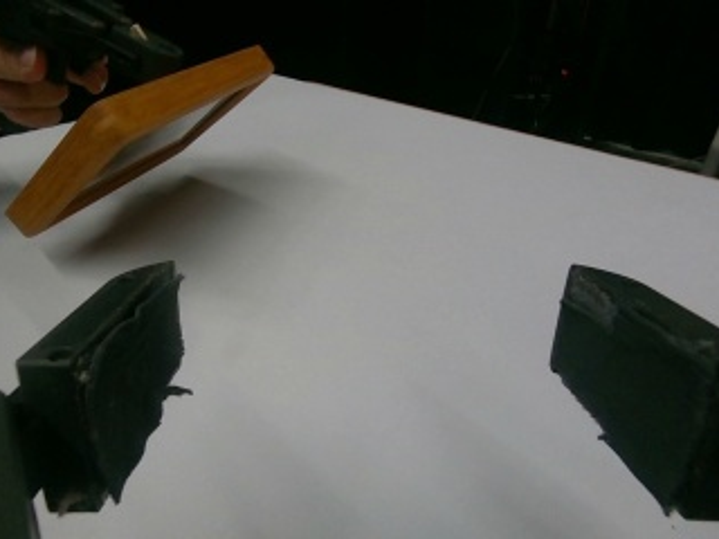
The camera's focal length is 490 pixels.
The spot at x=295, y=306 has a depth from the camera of 26.9 centimeters.
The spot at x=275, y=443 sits 19.5 centimeters from the camera.
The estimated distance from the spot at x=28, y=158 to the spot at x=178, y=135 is 24.9 centimeters.
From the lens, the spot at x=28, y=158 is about 46.0 centimeters away.
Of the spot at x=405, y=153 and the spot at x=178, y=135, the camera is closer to the spot at x=178, y=135.
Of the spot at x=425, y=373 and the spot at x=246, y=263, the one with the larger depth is the spot at x=246, y=263.
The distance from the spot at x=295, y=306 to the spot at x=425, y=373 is 8.2 centimeters.
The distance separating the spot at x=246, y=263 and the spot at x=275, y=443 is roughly 13.6 centimeters.
